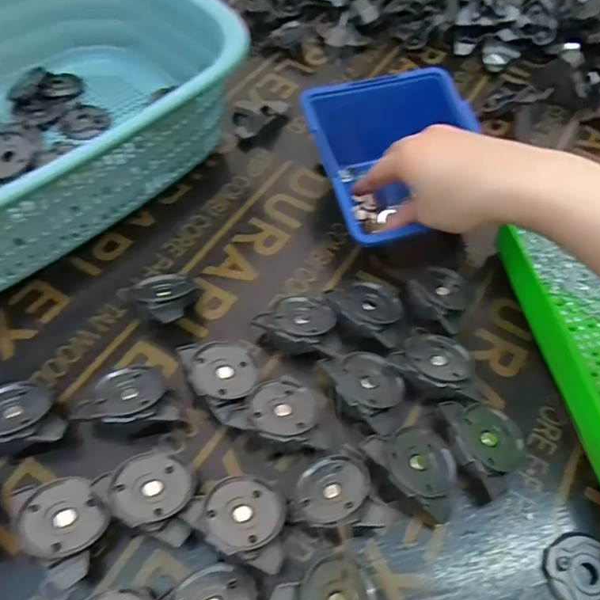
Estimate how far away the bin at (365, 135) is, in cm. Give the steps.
Edges: (378, 77), (426, 231)
Actual span ≈ 12.5 cm
Span in pixels = √((426 - 378)² + (231 - 77)²) = 161 px
Focal length ≈ 490 px
Depth = focal length × actual span / span in pixels = 490 × 12.5 / 161 = 38.0 cm
